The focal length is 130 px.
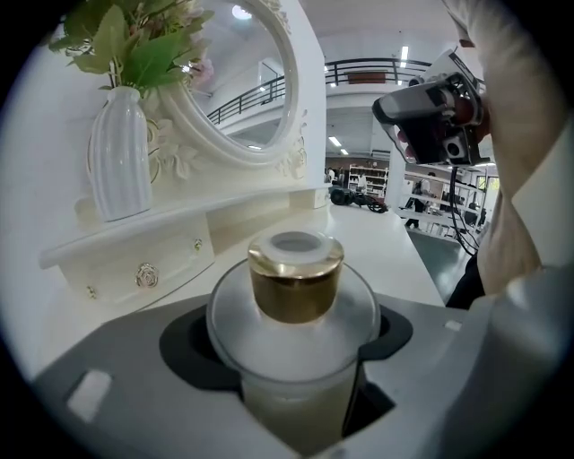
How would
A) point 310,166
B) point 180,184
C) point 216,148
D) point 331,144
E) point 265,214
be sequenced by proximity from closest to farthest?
point 180,184
point 216,148
point 265,214
point 310,166
point 331,144

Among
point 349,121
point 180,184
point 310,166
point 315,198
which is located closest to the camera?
point 180,184

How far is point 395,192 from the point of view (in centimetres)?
239.5

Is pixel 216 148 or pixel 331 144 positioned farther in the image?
pixel 331 144

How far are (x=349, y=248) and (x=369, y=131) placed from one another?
4597 mm

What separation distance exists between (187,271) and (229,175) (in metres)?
0.225

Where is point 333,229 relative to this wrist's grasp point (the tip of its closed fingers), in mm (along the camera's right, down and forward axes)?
(98, -50, 204)

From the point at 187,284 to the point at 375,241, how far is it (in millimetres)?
330

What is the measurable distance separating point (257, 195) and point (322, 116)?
0.954 m

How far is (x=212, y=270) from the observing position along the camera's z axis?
164mm

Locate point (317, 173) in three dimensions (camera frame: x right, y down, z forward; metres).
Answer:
(0.174, -0.324, 0.767)

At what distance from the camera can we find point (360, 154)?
4.213m

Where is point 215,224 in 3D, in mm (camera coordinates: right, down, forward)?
(-159, -7, 274)

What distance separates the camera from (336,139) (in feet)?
13.074

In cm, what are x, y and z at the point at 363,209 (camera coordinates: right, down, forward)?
(31.0, -7.6, 51.8)

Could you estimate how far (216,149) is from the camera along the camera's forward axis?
22.9 centimetres

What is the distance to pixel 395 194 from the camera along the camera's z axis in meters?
2.407

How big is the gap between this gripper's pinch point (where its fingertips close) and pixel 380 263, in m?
0.162

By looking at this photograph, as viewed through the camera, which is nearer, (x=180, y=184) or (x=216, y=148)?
(x=180, y=184)

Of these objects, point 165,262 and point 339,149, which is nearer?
point 165,262

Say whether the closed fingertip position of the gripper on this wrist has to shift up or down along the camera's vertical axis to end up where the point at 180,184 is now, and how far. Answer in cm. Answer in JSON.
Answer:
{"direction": "up", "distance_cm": 13.0}

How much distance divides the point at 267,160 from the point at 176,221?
0.324 m

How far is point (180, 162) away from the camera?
187 mm

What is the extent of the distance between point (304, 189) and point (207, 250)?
0.939 ft

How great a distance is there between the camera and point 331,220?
0.376 metres

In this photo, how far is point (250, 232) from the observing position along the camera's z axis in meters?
0.282

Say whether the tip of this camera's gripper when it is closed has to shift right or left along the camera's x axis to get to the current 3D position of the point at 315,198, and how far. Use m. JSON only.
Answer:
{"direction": "right", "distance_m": 0.086}
